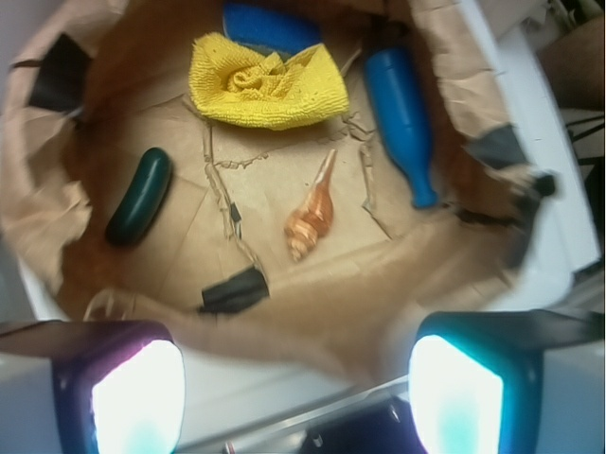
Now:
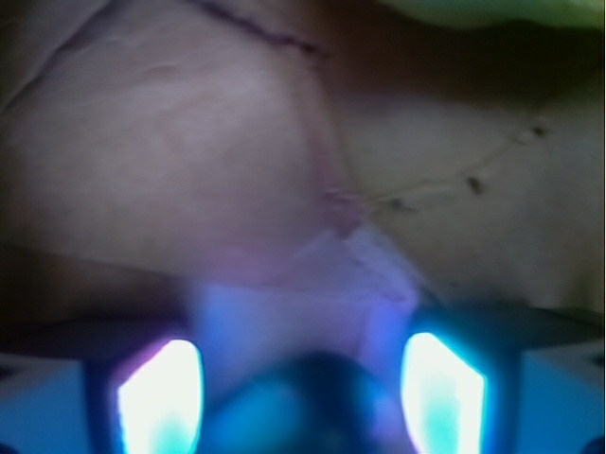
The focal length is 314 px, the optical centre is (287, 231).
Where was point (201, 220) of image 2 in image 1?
[171, 155]
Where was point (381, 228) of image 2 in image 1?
[216, 170]
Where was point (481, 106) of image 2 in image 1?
[248, 147]
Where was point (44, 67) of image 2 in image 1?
[145, 107]
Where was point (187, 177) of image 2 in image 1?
[172, 143]
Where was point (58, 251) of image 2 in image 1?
[130, 152]
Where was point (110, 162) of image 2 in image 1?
[154, 134]
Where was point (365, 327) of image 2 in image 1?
[206, 196]
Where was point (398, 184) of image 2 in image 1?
[223, 160]
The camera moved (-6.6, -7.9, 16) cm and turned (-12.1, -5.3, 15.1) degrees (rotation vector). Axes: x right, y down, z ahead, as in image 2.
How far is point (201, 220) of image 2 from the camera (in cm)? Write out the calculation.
Same point in image 1: (171, 155)
Lens distortion: small
With the camera's turn undone = (171, 155) rotated by (12.1, 5.3, -15.1) degrees = (171, 116)
Shift in y = 116 - 220 = -104 px
Pixels from centre = 116 - 231 = -115 px
Depth = (focal length * move down - pixels from centre * move ahead) / shift = (314 * (-7.9) - (-115) * 16) / (-104) = (-2480.6 - (-1840)) / (-104) = -640.6 / (-104) = 6.2 cm
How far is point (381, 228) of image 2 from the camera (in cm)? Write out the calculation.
Same point in image 1: (216, 170)
Lens distortion: small
With the camera's turn undone = (216, 170) rotated by (12.1, 5.3, -15.1) degrees = (220, 118)
Shift in x = 220 - 381 = -161 px
Pixels from centre = 220 - 287 = -67 px
Depth = (focal length * move right - pixels from centre * move ahead) / shift = (314 * (-6.6) - (-67) * 16) / (-161) = (-2072.4 - (-1072)) / (-161) = -1000.4 / (-161) = 6.2 cm
